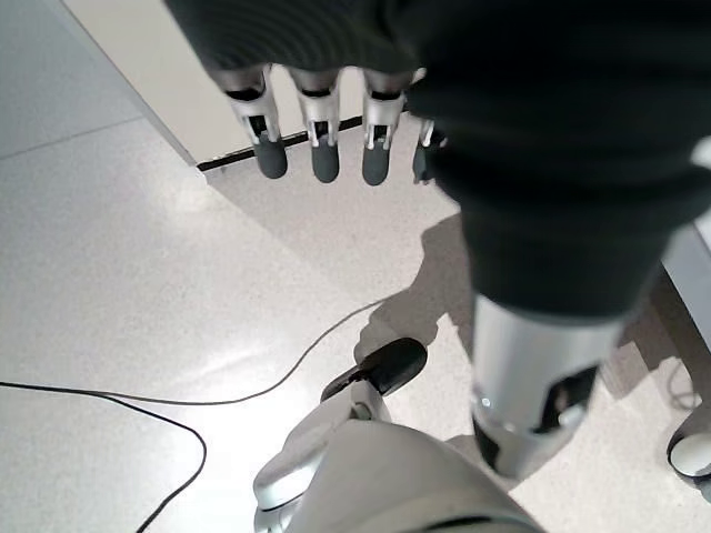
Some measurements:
Question: What depth does the camera see point x=273, y=218 at, in centimeters? Digits only.
Answer: 68.9

Question: depth of point x=50, y=134
I need it in centimeters. Digits only.
Answer: 74.4

Question: Tell me how far into the scene point x=24, y=269 sits, measured from the camera. I need it in centimeters. Digits only.
Answer: 68.0

Question: Measure how far point x=117, y=354 and point x=24, y=269 are from each other. I need it in centimeters. Digits only.
Answer: 26.9

Question: Point x=40, y=113 vs point x=176, y=436, which is nearer the lens?
Answer: point x=176, y=436

Question: At what distance from the camera does point x=117, y=354 appear, in centimeters? Digits only.
Answer: 63.6

